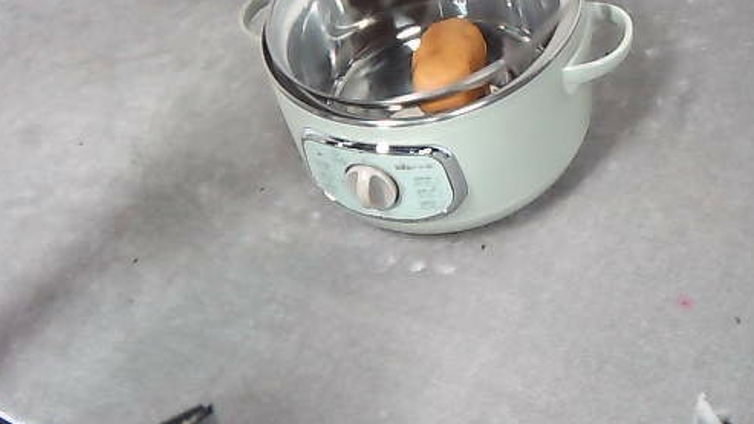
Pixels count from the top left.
Prompt: For alignment with the orange-brown potato at (x=450, y=58), how should the TCP move sideways and vertically in the tool frame?
[A] left 1 inch, down 2 inches
[B] left 1 inch, up 2 inches
Response: [B]

Prompt: Please find the distance between the pot at (x=473, y=169) and the gripper's fingertips.
[A] 14 inches
[B] 8 inches
[C] 5 inches
[D] 3 inches
Response: [A]

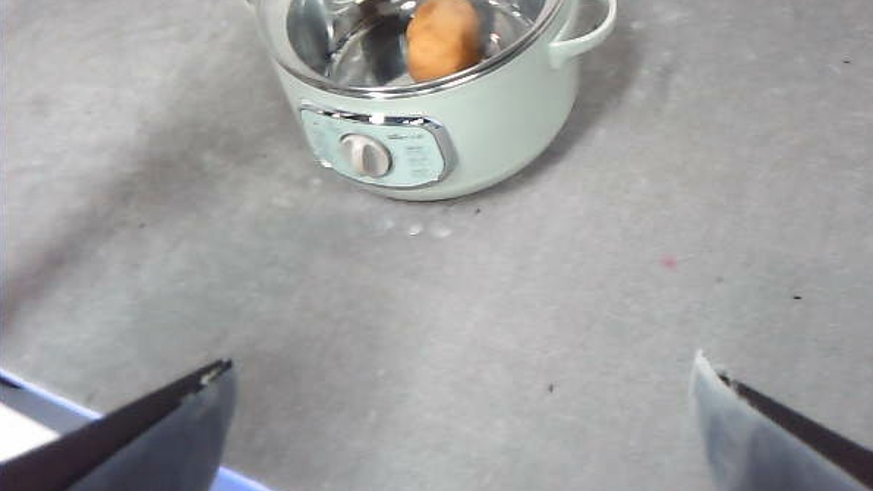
Prompt: Please find the distance between the pot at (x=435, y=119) and the gripper's fingertips.
[A] 14 inches
[B] 29 inches
[C] 6 inches
[D] 63 inches
Response: [A]

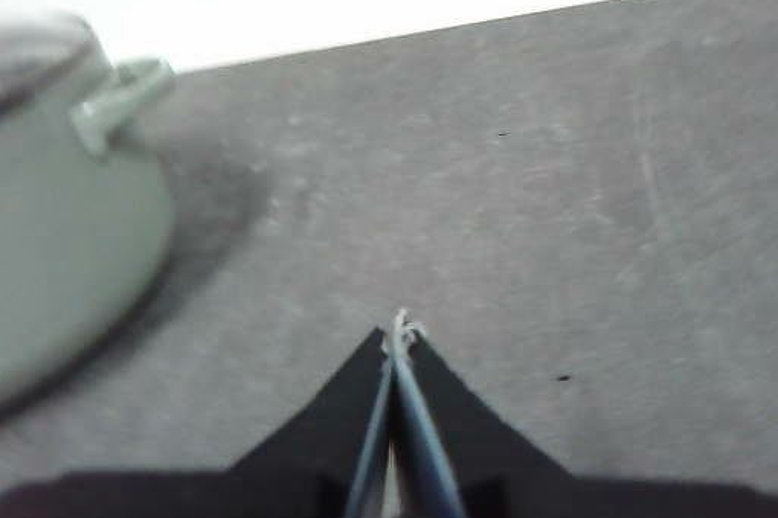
Prompt: Please find the distance between the pot at (x=16, y=244) and the gripper's fingertips.
[A] 6 inches
[B] 9 inches
[C] 3 inches
[D] 2 inches
Response: [B]

